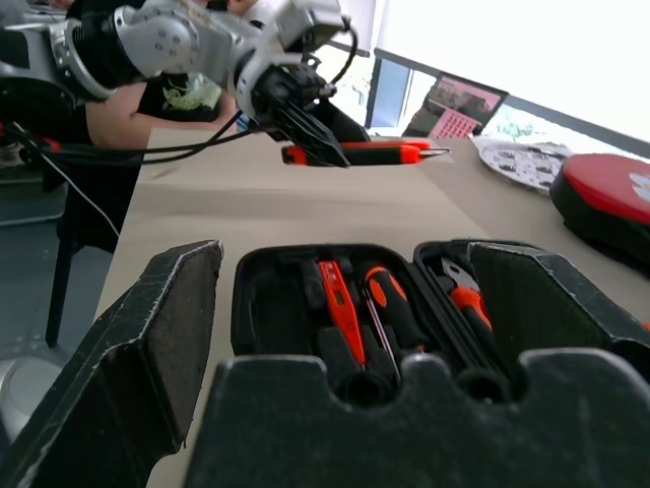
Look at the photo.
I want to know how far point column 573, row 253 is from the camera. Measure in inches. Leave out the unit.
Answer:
17.6
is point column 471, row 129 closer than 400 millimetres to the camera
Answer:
no
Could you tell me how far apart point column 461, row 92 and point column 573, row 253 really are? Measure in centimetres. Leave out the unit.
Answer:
70.9
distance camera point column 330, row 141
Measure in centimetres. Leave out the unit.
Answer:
31.5
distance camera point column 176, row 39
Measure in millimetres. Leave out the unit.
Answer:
326
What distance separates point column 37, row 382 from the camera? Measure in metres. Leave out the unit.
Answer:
0.375
